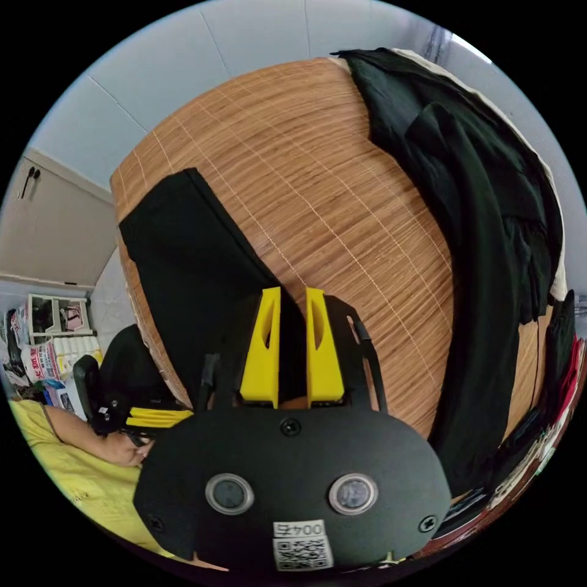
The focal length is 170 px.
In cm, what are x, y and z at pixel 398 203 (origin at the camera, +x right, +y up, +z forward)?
(14.7, 13.4, 19.6)

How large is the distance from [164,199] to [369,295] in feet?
1.15

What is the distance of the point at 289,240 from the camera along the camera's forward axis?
205 mm

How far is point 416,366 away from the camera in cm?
18.5

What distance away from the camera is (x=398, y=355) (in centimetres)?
18.8

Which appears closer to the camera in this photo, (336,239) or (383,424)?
(383,424)

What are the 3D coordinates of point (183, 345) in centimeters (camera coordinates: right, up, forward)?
(-15.7, -6.7, 20.2)

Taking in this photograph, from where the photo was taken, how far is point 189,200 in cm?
20.2

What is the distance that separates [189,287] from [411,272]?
0.29 m

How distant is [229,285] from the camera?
199 mm

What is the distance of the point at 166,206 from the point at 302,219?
224 mm

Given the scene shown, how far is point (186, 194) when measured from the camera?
0.665 ft

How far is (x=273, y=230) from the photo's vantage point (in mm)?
206

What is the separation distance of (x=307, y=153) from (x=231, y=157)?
0.418 feet

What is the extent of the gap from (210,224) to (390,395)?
33.5 centimetres

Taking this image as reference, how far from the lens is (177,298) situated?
20.3 cm

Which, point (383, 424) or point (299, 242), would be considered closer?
point (383, 424)

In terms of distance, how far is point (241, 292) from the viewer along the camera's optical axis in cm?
19.7

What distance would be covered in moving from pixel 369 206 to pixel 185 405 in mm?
406

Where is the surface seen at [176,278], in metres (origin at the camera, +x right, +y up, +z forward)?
(-0.168, 0.027, 0.204)

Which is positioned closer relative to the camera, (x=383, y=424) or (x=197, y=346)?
(x=383, y=424)
